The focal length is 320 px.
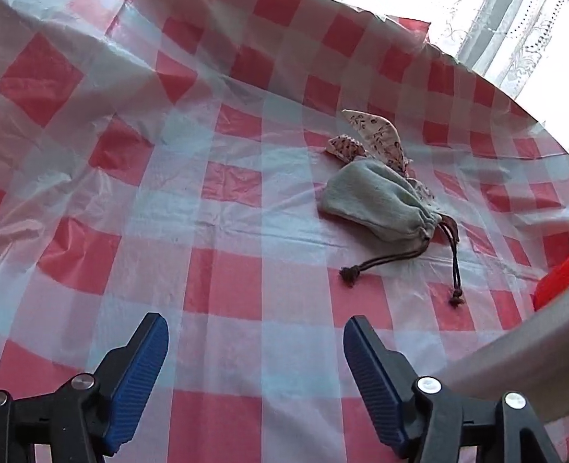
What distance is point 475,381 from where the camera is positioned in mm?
150

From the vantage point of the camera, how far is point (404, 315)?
26.4cm

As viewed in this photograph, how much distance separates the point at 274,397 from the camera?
188 mm

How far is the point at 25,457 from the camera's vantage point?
0.148 ft

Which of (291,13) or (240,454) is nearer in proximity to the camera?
(240,454)

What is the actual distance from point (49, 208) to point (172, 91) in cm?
17.6

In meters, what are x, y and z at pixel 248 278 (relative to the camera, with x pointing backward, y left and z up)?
(-0.240, 0.027, -0.036)

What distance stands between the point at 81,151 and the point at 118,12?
0.164 metres

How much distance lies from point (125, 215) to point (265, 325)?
0.142 m

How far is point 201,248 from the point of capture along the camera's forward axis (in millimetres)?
245

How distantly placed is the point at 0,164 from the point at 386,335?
0.320 metres

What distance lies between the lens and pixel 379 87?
47.8 centimetres

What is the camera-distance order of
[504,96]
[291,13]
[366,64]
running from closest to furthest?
[291,13]
[366,64]
[504,96]

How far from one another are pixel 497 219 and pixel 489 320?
23.8cm

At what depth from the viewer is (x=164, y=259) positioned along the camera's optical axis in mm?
227

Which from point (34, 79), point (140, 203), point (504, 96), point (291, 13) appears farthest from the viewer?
point (504, 96)

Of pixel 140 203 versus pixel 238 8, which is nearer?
pixel 140 203

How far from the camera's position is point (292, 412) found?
7.25 inches

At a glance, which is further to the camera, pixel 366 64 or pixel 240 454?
pixel 366 64

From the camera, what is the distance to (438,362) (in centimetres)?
24.2

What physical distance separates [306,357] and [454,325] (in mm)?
164

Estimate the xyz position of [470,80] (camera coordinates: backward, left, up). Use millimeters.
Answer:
(-475, -347, 274)

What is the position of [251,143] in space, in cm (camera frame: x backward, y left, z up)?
(-35.7, 3.6, 10.0)
